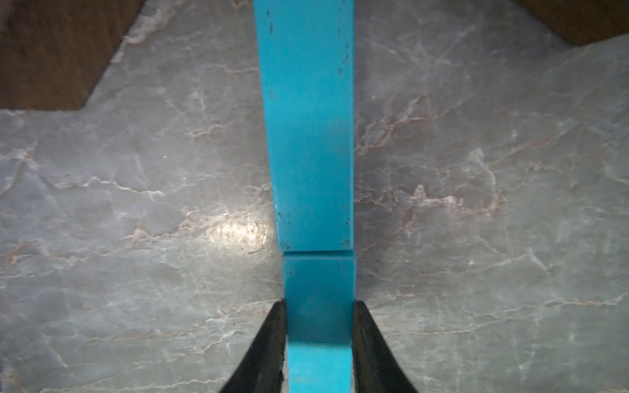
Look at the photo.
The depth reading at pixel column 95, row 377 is 5.0 in.
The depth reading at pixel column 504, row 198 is 3.7 in.
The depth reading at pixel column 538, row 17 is 3.0 in.
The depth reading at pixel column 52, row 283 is 4.3 in.
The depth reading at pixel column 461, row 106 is 3.3 in.
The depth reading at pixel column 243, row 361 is 2.5 in.
